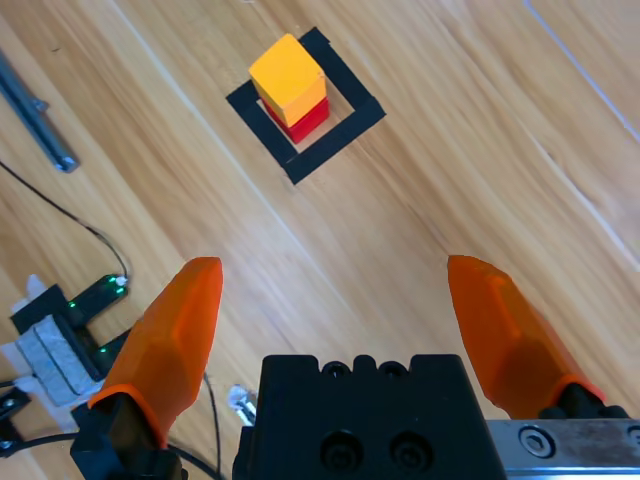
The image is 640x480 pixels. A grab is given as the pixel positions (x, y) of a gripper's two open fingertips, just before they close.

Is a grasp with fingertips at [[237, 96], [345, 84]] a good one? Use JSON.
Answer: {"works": true}

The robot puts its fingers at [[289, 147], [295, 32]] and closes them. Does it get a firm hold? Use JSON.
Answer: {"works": true}

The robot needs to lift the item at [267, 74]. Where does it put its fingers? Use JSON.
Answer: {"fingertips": [[260, 117], [321, 61]]}

